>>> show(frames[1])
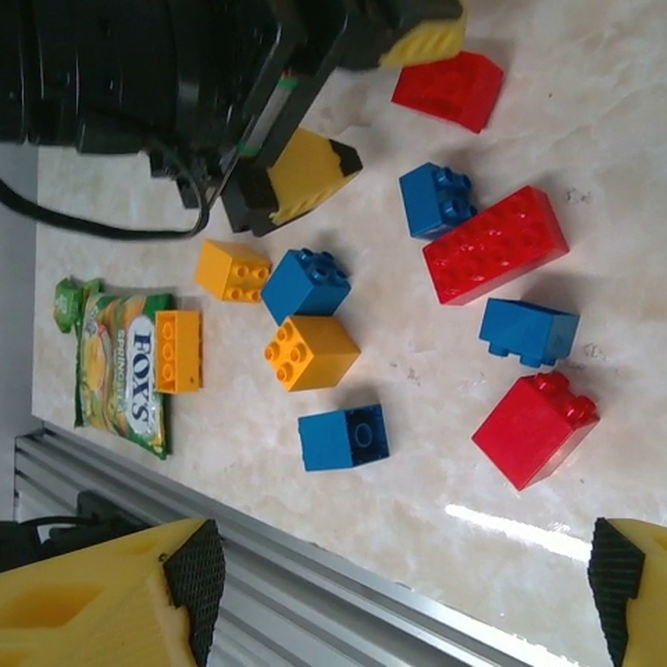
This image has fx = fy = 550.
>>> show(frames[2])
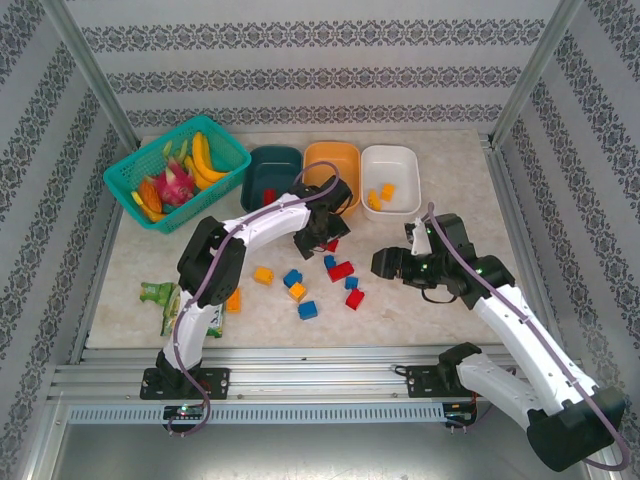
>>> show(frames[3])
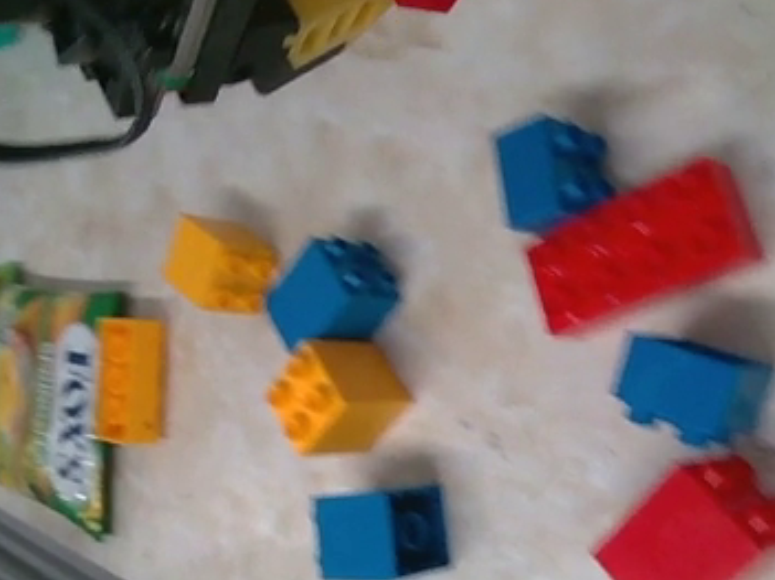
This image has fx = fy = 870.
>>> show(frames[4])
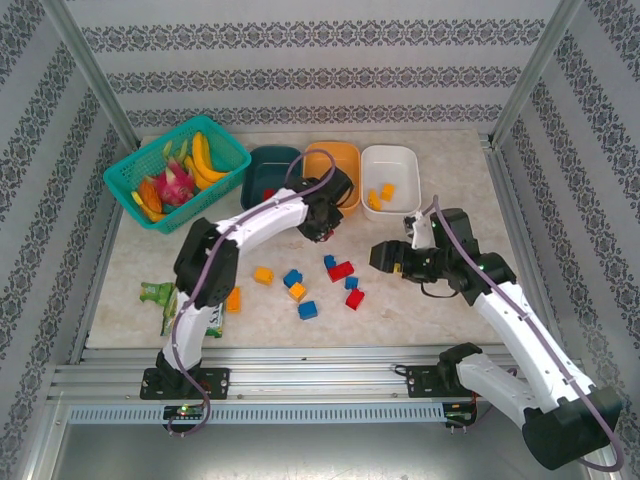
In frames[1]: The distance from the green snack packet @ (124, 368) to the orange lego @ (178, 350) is 3.2 inches.
